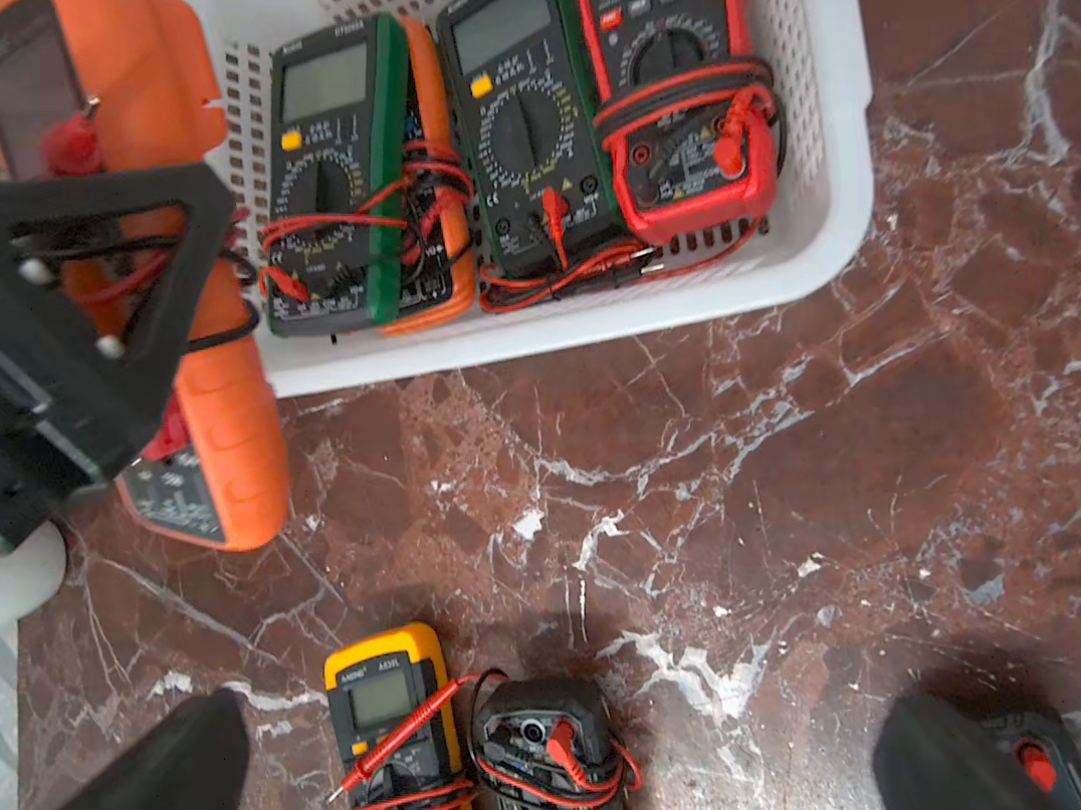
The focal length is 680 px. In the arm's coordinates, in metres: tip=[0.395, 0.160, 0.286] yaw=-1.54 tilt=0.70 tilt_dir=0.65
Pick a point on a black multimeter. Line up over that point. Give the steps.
Black multimeter: at (507, 26)
Where the gripper would land: (803, 494)
Gap right in the image ≈ -0.152 m
Gap up in the image ≈ 0.248 m
Image right, in the arm's axes = (cos(yaw), sin(yaw)) = (cos(-1.54), sin(-1.54)) = (0.031, -1.000)
Image up, in the arm's axes = (-sin(yaw), cos(yaw)) = (1.000, 0.031)
Move = gap right * image right + gap up * image up = -0.152 * (0.031, -1.000) + 0.248 * (1.000, 0.031) = (0.243, 0.160) m
Target = tip + move = (0.395, 0.160) + (0.243, 0.160) = (0.638, 0.320) m
Distance to move = sqrt(0.243^2 + 0.160^2) = 0.291 m
Lined up to begin with (within 0.02 m)? 0.291 >= 0.02, so no
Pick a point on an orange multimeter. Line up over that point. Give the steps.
Orange multimeter: at (78, 43)
Where the gripper would land: (803, 494)
Gap right in the image ≈ -0.150 m
Gap up in the image ≈ 0.132 m
Image right, in the arm's axes = (cos(yaw), sin(yaw)) = (cos(-1.54), sin(-1.54)) = (0.031, -1.000)
Image up, in the arm's axes = (-sin(yaw), cos(yaw)) = (1.000, 0.031)
Move = gap right * image right + gap up * image up = -0.150 * (0.031, -1.000) + 0.132 * (1.000, 0.031) = (0.127, 0.154) m
Target = tip + move = (0.395, 0.160) + (0.127, 0.154) = (0.522, 0.314) m
Distance to move = sqrt(0.127^2 + 0.154^2) = 0.200 m
Lined up to begin with (within 0.02 m)? 0.200 >= 0.02, so no
